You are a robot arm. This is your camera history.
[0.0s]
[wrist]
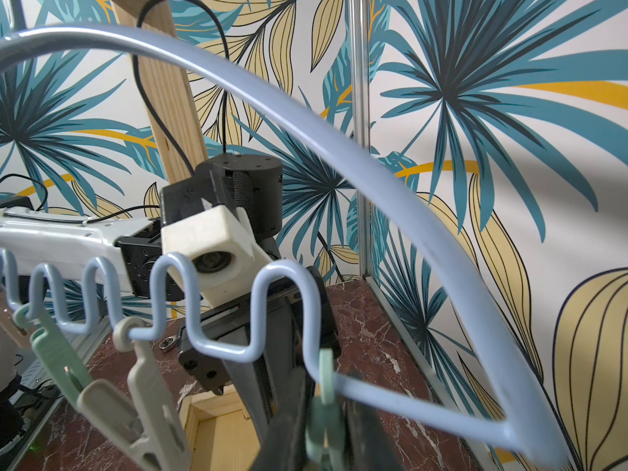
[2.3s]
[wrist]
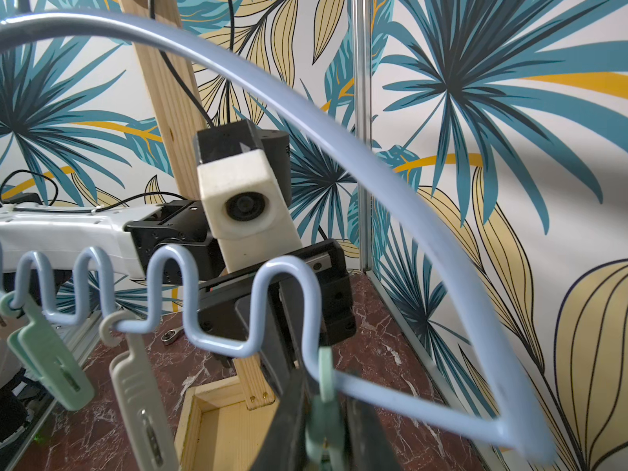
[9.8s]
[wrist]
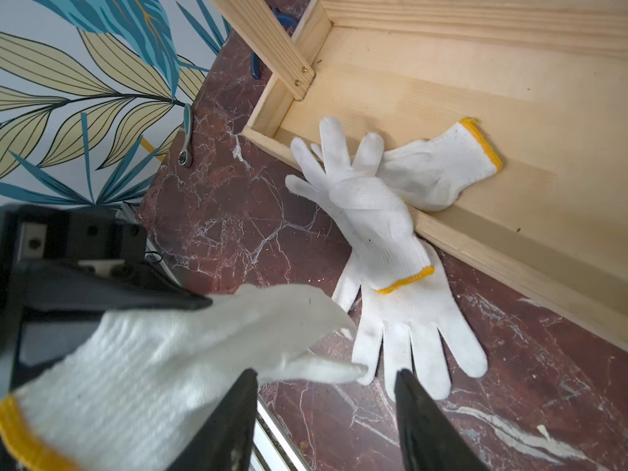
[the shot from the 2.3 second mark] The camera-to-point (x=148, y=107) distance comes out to 59.8 cm.
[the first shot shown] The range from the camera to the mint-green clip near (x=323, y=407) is 7.4 cm.
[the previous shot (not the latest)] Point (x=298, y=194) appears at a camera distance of 74.0 cm.
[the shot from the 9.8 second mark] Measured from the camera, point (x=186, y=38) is 61.4 cm away.
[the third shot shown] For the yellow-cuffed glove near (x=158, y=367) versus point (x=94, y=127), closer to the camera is the yellow-cuffed glove near (x=158, y=367).
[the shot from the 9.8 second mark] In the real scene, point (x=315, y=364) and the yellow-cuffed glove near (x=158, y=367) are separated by 8.3 cm, point to point.
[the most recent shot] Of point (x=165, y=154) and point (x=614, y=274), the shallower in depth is point (x=614, y=274).
